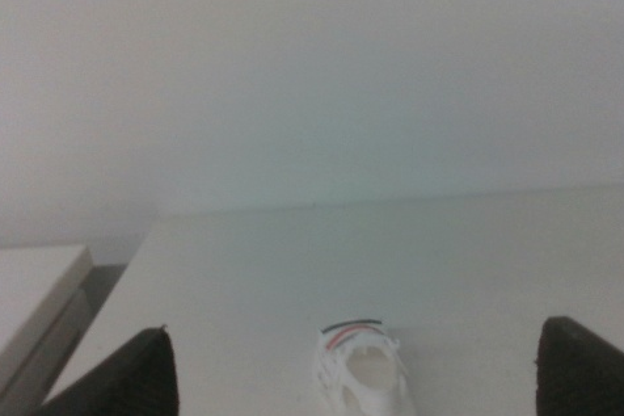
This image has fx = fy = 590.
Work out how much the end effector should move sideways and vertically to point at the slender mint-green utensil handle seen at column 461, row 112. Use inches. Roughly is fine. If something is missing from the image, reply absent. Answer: absent
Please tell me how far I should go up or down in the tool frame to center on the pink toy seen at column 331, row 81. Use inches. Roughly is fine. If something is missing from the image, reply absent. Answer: absent
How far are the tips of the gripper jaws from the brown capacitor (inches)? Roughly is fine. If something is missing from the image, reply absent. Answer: absent
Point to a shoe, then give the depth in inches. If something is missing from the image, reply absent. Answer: column 366, row 385, 13 in
